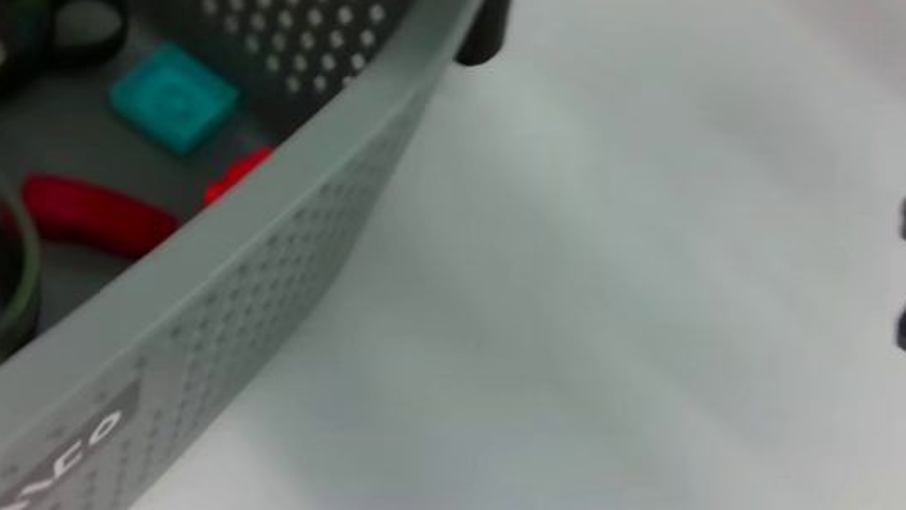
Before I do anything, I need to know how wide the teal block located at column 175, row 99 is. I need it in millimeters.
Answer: 34
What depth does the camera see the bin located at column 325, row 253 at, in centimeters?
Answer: 28.8
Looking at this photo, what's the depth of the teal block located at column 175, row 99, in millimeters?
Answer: 357
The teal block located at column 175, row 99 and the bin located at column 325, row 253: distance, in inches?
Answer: 4.2
